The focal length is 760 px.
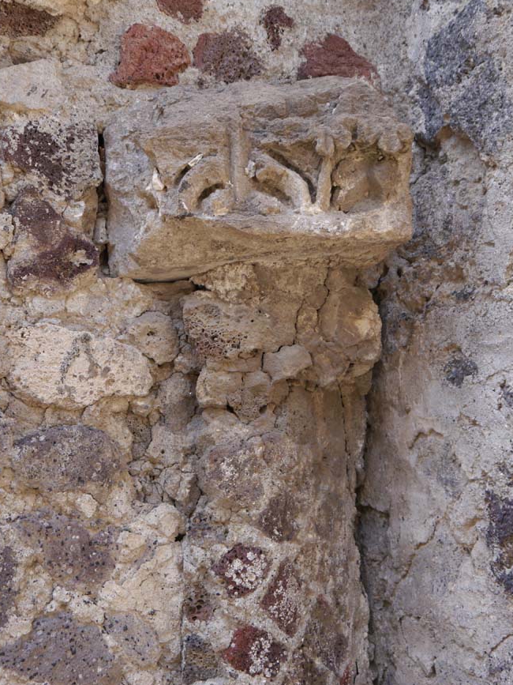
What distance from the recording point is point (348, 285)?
1.56m

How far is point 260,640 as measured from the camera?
4.69ft

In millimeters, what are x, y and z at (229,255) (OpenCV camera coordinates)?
(-52, -166, 1456)

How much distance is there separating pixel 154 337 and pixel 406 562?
0.70 m

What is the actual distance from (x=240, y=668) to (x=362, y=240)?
32.1 inches

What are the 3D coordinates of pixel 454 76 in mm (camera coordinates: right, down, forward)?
(406, -546, 1553)

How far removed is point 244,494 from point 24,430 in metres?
0.42

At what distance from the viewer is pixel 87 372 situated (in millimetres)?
1455

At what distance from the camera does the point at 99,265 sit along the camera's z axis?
1532 millimetres

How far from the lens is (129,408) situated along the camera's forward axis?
1518 mm

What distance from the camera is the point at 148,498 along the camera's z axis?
58.9 inches

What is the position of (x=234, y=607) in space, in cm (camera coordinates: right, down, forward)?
(-4, 49, 143)

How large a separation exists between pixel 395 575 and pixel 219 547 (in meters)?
0.41

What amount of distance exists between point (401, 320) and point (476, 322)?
0.19 m

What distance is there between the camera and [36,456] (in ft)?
4.55

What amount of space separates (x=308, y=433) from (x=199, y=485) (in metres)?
0.25

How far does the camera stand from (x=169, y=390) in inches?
60.7

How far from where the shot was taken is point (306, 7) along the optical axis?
170cm
